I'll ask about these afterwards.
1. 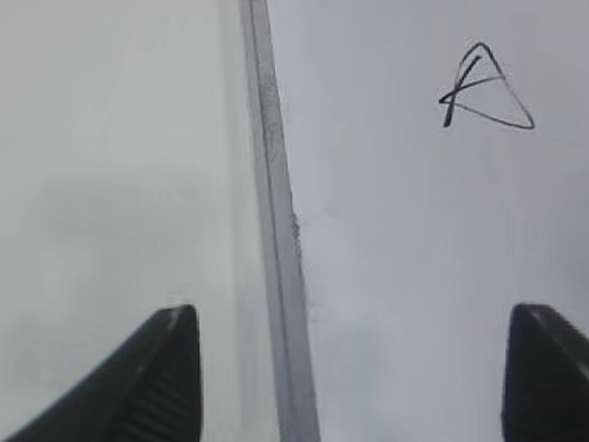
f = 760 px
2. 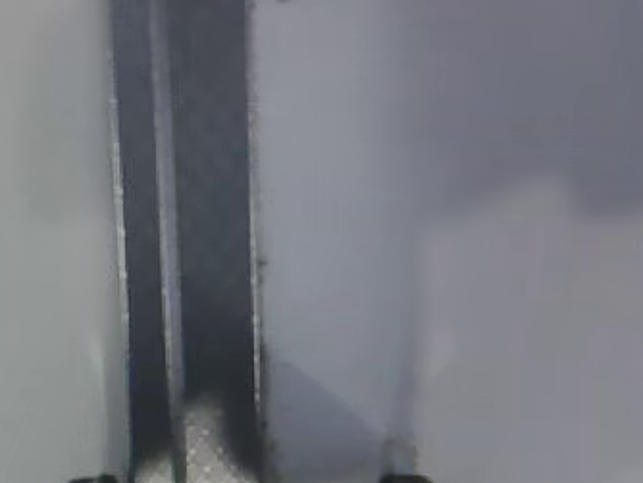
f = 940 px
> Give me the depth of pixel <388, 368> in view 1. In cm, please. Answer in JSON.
{"answer_cm": 29.9}
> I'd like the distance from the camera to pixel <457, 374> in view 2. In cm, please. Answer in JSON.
{"answer_cm": 11.4}
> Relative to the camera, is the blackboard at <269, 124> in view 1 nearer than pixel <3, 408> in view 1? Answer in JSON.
{"answer": false}
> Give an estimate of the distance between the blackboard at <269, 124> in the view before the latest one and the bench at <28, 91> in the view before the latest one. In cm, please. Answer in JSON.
{"answer_cm": 12.7}
